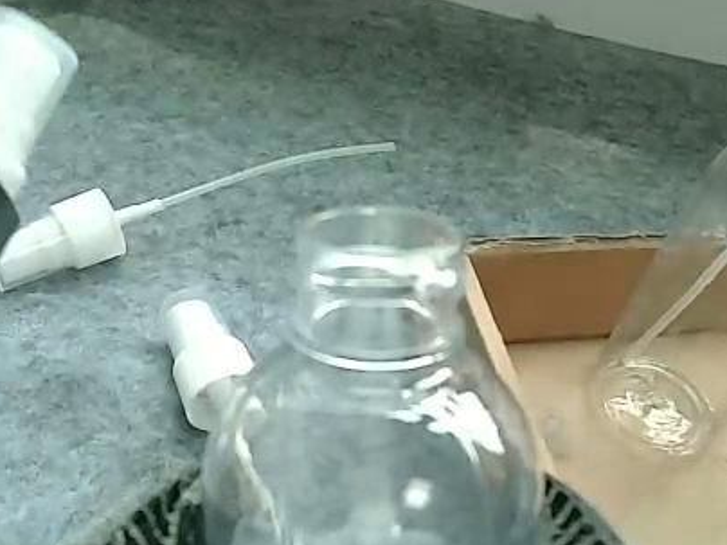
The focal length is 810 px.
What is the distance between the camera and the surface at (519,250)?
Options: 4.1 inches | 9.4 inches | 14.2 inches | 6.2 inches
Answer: 9.4 inches
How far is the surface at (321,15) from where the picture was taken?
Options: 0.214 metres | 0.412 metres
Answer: 0.412 metres
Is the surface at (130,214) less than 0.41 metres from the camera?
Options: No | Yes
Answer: Yes
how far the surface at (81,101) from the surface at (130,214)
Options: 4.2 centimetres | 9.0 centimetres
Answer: 9.0 centimetres
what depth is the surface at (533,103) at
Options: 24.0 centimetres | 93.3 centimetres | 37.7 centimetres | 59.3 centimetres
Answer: 37.7 centimetres
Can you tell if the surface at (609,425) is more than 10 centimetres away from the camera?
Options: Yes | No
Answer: Yes
